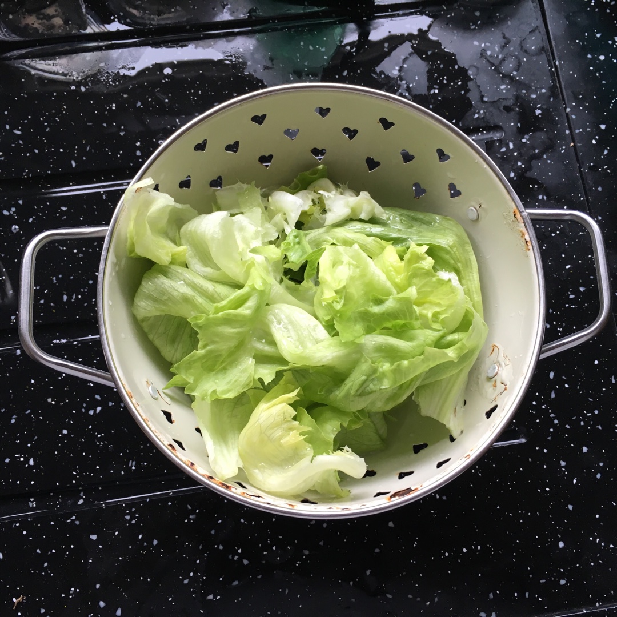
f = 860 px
**Question:** Work out how far the lettuce pile is from the camera's viewpoint.
Options: 4718 mm | 466 mm | 2180 mm | 1008 mm
**Answer:** 466 mm

**Question:** what is distance of the metal colander handle at x=29, y=300 to the camera
Options: 456 mm | 224 mm | 1882 mm | 926 mm
**Answer:** 456 mm

**Question:** Can you estimate how wide the lettuce pile actually is?
Options: 135 mm | 195 mm
**Answer:** 195 mm

